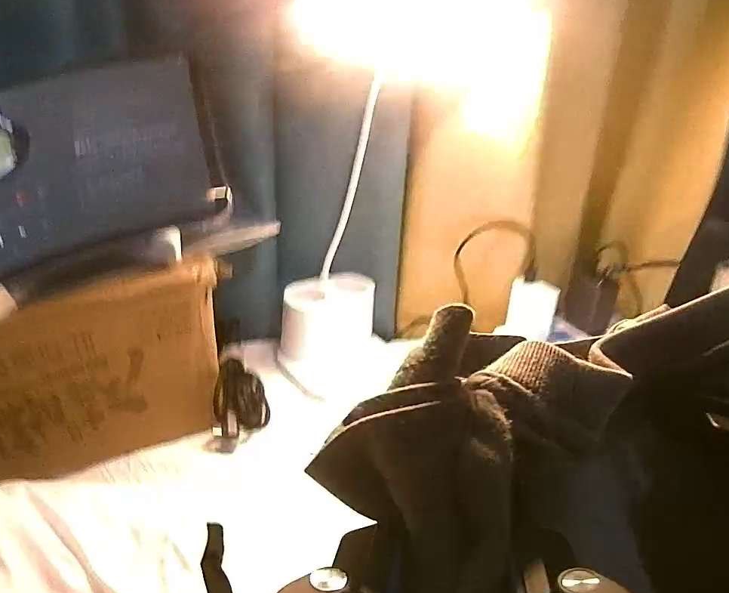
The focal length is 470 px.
What's the z-distance of the cardboard box at <59, 380> from the camera (cm)? No need to be exact. Format: JSON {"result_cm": 26}
How far does the surface at <188, 216> lie from the point of view of this shot (cm)? No need to be exact. Format: JSON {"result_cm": 32}
How far does the surface at <438, 7> lie from the point of view of this shot (cm)? No need to be exact. Format: JSON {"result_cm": 29}
how far away is the surface at <454, 58> from the camera in this shot
I need it in cm. No need to be exact. Format: JSON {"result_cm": 34}
What distance separates the surface at <517, 273> from the camera (cm)? No need to be exact. Format: JSON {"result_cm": 46}
Tell me the distance from the viewpoint to the surface at <97, 267>. I need it in cm. No need to be exact. Format: JSON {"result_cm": 28}
